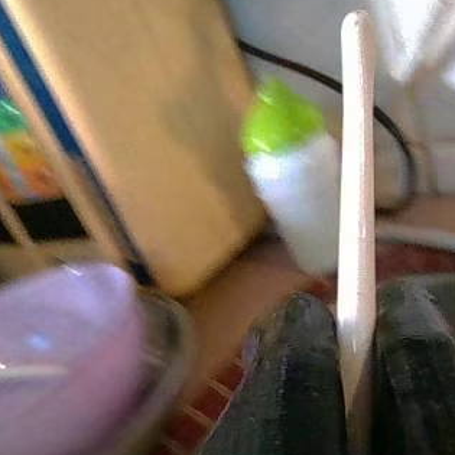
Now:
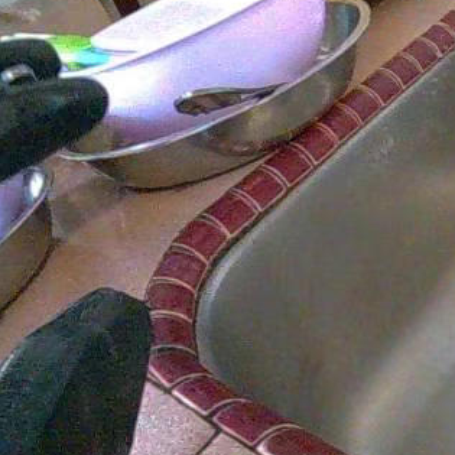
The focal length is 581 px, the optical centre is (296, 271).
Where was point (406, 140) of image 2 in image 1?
hidden
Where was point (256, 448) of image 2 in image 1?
out of view
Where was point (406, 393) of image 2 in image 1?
out of view
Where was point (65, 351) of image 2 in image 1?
on the gripper
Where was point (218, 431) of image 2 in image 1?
out of view
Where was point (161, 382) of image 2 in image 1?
out of view
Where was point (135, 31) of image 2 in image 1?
out of view
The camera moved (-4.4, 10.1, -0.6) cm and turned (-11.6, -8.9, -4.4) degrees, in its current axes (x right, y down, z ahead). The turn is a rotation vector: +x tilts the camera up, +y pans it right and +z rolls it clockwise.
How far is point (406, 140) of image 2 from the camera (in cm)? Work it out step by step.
In image 1: hidden, so can't triangulate
Depth: about 31.2 cm
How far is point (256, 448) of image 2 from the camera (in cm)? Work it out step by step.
In image 1: out of view, so can't triangulate
Depth: about 14.1 cm
